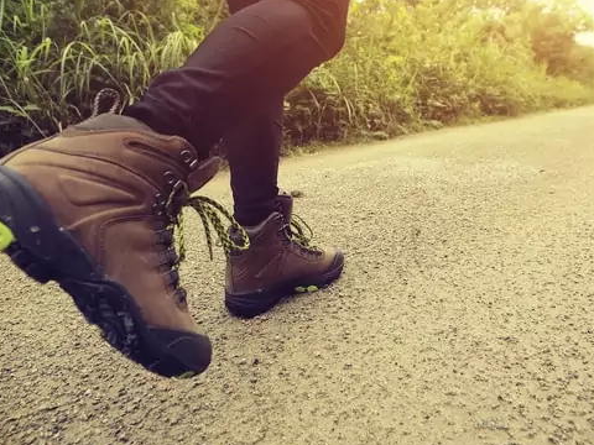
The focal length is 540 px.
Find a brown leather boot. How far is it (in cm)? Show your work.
Position in the image: (104, 230)
Edges: (27, 146), (210, 359)
Apparent size = sqrt((210 - 27)**2 + (359 - 146)**2) = 281 px
Real size ~ 25.9 cm
Depth = focal length * real size / apparent size = 540 * 25.9 / 281 = 49.8 cm
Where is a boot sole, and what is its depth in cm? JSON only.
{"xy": [71, 271], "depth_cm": 47.1}
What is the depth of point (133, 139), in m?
0.52
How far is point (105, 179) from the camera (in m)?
0.51
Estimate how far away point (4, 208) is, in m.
0.45
